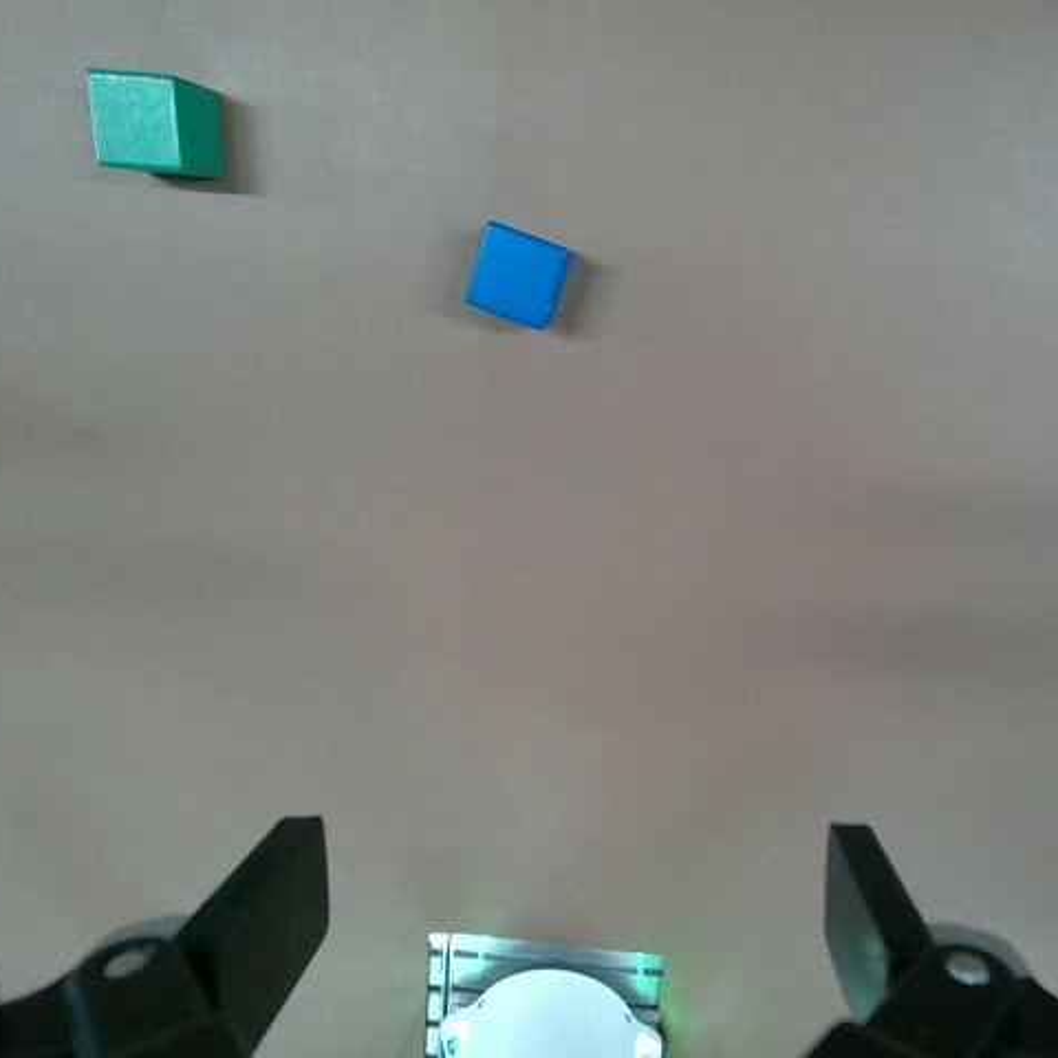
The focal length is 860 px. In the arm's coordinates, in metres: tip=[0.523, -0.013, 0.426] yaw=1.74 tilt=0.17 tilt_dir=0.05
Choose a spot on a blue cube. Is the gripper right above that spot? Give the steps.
Blue cube: at (516, 276)
Going straight down, the gripper lands at: (632, 443)
Offset right in the image ~ -0.065 m
Offset up in the image ~ 0.108 m
Image right, in the arm's axes = (cos(yaw), sin(yaw)) = (cos(1.74), sin(1.74)) = (-0.168, 0.986)
Image up, in the arm's axes = (-sin(yaw), cos(yaw)) = (-0.986, -0.168)
Move = offset right * image right + offset up * image up = -0.065 * (-0.168, 0.986) + 0.108 * (-0.986, -0.168) = (-0.096, -0.082) m
New position = tip + move = (0.523, -0.013) + (-0.096, -0.082) = (0.427, -0.095) m
Distance to move = sqrt((-0.096)**2 + (-0.082)**2) = 0.126 m
Lined up (within 0.02 m)? 0.126 >= 0.02, so no
